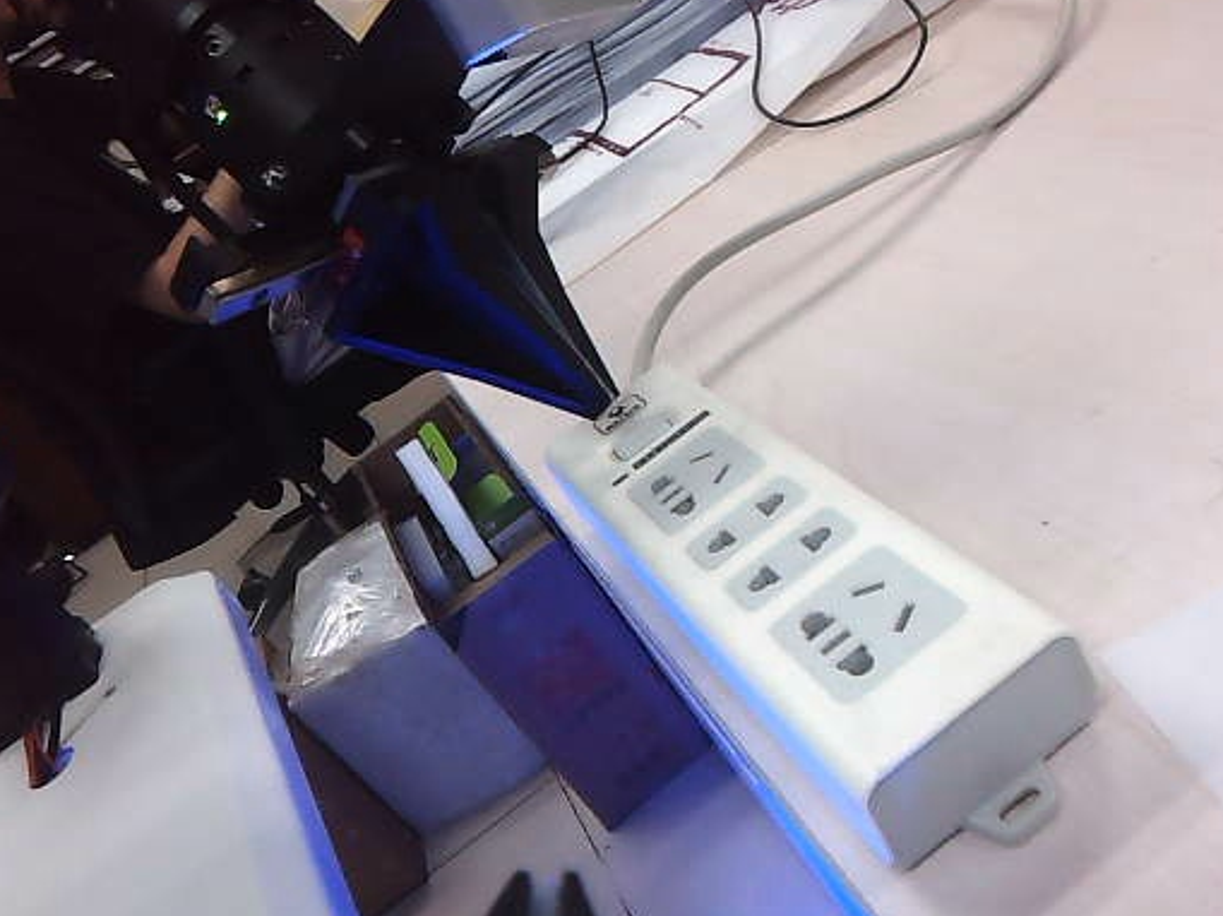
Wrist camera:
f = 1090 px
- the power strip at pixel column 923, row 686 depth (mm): 218
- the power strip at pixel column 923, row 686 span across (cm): 5.5
